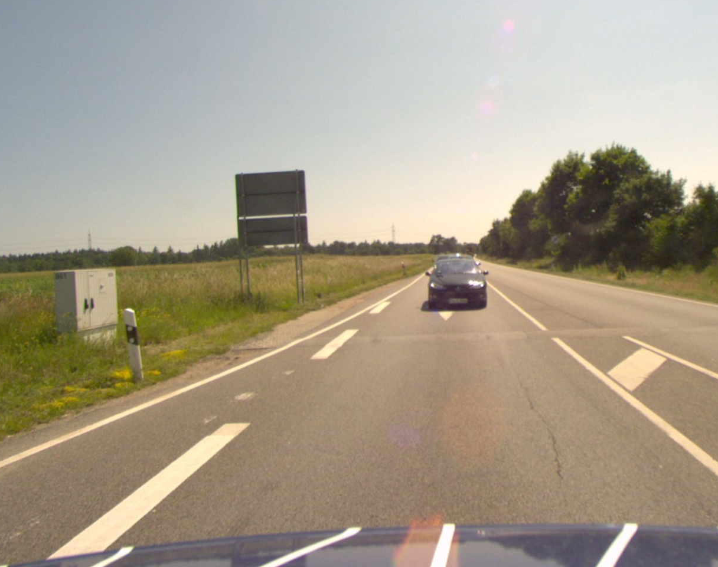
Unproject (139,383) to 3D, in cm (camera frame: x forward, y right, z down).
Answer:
(787, -281, 131)

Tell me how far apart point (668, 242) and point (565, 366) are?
978 inches

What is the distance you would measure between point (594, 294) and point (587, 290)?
2.39m

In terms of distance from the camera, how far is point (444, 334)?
10.8 meters

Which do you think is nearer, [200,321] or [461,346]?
[461,346]

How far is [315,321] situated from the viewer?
1441 centimetres

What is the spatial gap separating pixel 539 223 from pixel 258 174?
5008cm

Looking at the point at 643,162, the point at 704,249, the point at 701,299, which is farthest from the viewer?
the point at 643,162

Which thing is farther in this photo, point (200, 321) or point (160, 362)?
point (200, 321)

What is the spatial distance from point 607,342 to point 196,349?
299 inches

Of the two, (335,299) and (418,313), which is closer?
(418,313)

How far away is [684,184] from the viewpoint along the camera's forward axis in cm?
3264

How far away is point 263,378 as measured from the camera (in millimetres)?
8002

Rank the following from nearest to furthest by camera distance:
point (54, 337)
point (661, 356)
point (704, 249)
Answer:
point (661, 356) → point (54, 337) → point (704, 249)

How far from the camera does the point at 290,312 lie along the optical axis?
16128 mm

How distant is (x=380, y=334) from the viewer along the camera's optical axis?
11.5 m

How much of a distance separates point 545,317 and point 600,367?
18.8ft

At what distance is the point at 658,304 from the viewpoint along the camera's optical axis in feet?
47.0

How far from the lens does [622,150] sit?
41.8m

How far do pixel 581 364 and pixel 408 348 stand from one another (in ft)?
10.3

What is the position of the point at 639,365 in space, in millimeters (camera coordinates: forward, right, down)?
(7149, 4030, 1174)

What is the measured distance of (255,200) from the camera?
18254mm

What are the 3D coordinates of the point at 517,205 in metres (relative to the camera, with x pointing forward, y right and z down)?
(72.10, 22.55, -10.86)
